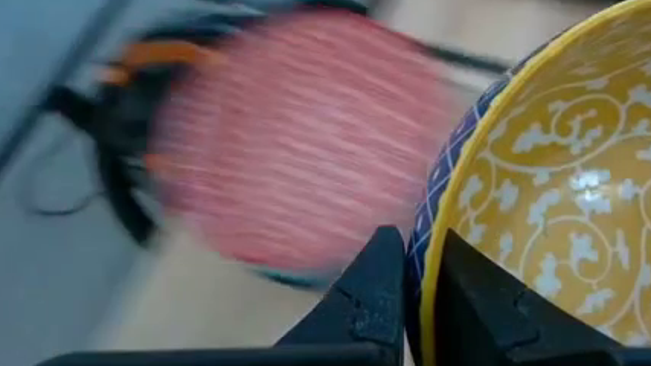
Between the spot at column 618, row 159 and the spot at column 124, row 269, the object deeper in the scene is the spot at column 124, row 269.
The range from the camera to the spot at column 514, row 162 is 0.118 meters.
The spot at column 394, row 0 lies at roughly 0.563 meters from the camera.
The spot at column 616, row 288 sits 0.123 meters from the camera.
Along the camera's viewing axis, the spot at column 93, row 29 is 1.878 meters out.
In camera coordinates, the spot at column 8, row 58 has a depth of 1.893 meters.
